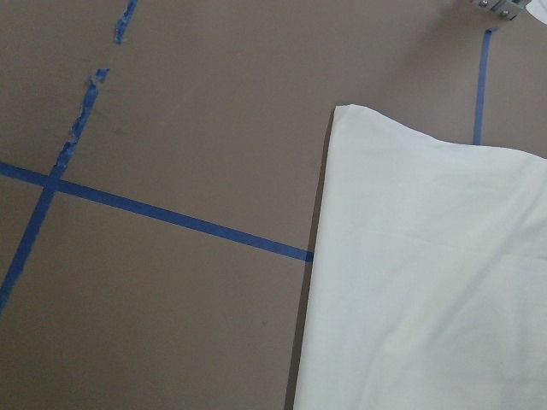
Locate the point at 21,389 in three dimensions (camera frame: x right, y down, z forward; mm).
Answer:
(-183, 132, 286)

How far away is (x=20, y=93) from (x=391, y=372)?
0.40m

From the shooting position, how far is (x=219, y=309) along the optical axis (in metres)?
0.34

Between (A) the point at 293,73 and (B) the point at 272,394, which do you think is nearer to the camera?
(B) the point at 272,394

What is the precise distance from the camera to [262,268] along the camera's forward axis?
0.35 m

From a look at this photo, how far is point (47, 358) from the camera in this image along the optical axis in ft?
0.97

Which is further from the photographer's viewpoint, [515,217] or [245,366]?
[515,217]

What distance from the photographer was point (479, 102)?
1.542 feet

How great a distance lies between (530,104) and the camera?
19.38 inches

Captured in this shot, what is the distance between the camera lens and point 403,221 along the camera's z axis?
0.40 metres

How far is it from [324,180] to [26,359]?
28.8cm

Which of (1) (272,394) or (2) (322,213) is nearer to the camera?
(1) (272,394)

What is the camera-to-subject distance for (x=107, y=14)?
14.58 inches

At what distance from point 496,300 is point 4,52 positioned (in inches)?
20.32

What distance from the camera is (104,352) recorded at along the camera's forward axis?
30.5 centimetres

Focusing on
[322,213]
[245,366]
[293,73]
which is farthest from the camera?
[293,73]

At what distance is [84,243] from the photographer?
0.32m

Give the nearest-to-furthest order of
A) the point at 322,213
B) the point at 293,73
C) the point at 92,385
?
1. the point at 92,385
2. the point at 322,213
3. the point at 293,73

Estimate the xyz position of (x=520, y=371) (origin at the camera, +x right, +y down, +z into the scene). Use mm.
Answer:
(246, 164, 393)

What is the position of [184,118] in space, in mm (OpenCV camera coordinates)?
(-83, -82, 367)

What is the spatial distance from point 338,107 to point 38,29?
287mm

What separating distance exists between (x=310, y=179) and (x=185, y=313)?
16.9 cm

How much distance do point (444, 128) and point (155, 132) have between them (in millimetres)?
311
